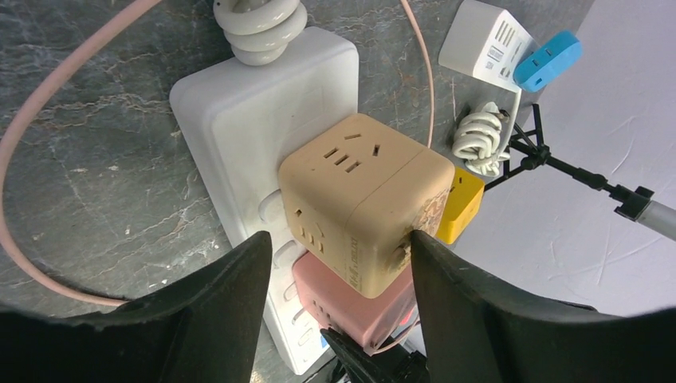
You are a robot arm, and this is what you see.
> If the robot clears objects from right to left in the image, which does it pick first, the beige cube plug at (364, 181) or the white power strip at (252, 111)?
The beige cube plug
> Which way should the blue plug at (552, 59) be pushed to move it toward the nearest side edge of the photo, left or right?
Right
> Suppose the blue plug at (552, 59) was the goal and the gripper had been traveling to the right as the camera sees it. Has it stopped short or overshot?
Stopped short
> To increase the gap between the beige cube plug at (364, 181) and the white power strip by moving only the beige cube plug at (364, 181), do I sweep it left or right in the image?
Right
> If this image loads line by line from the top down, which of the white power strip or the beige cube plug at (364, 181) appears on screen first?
The white power strip
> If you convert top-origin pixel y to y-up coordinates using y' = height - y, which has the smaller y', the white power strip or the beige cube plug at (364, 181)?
The beige cube plug
